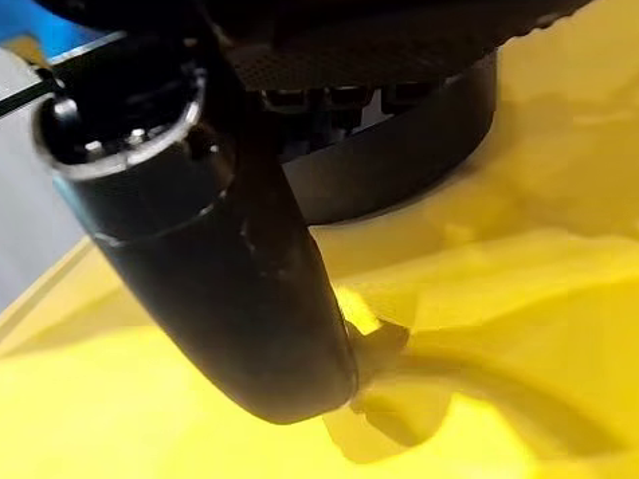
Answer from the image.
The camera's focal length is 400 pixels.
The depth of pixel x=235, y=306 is 2.5 inches.
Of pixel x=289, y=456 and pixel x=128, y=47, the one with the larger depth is pixel x=289, y=456.
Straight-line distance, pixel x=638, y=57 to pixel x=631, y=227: 4.1 inches.
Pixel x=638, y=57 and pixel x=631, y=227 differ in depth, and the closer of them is pixel x=631, y=227.
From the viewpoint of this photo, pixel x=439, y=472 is 3.9 inches away.
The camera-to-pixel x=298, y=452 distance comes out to 4.4 inches.
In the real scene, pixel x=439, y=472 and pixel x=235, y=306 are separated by 2.8 inches, point to point.
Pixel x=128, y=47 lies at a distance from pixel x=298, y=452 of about 4.1 inches.
